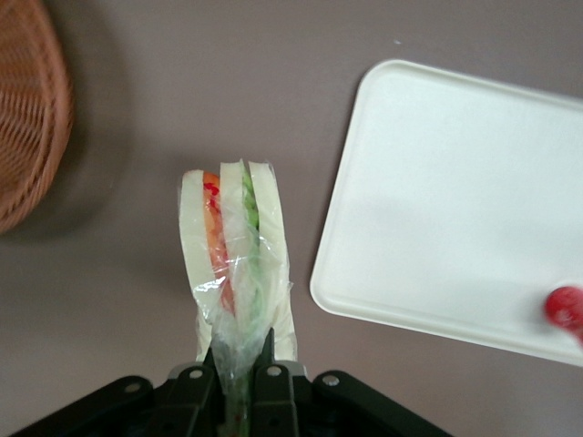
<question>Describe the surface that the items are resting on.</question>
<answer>It is a smooth, plain grayish-brown surface.</answer>
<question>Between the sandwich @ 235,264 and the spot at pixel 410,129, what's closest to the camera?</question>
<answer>The sandwich @ 235,264 is closer.</answer>
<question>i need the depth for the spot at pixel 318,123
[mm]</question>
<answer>Estimated at 354 mm.</answer>
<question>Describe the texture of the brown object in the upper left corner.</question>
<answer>It has a woven, wicker-like texture.</answer>
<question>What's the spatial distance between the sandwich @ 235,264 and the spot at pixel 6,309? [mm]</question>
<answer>Around 422 mm.</answer>
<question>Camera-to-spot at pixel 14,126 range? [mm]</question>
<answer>349 mm or so.</answer>
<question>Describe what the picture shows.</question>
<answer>A black gripper holds a sandwich in clear plastic wrap above a plain surface, with a white tray and a shiny red object on the right and part of a brown wicker basket on the left.</answer>
